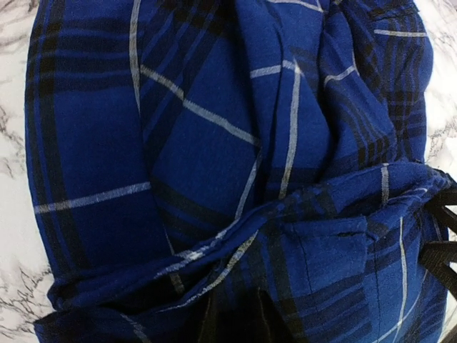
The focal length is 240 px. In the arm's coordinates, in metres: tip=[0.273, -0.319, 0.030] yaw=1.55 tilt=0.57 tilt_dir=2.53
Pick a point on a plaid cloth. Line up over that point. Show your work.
Plaid cloth: at (226, 148)
Where the gripper would land: (235, 301)
Offset right in the image ≈ 0.001 m
Offset up in the image ≈ 0.066 m
Image right, in the arm's axes = (cos(yaw), sin(yaw)) = (cos(1.55), sin(1.55)) = (0.021, 1.000)
Image up, in the arm's axes = (-sin(yaw), cos(yaw)) = (-1.000, 0.021)
Move = offset right × image right + offset up × image up = 0.001 × (0.021, 1.000) + 0.066 × (-1.000, 0.021) = (-0.066, 0.002) m
New position = tip + move = (0.273, -0.319) + (-0.066, 0.002) = (0.207, -0.317) m
Distance to move = √((-0.066)² + 0.002²) = 0.066 m
Lined up before the move (within 0.02 m)? 0.066 ≥ 0.02, so no
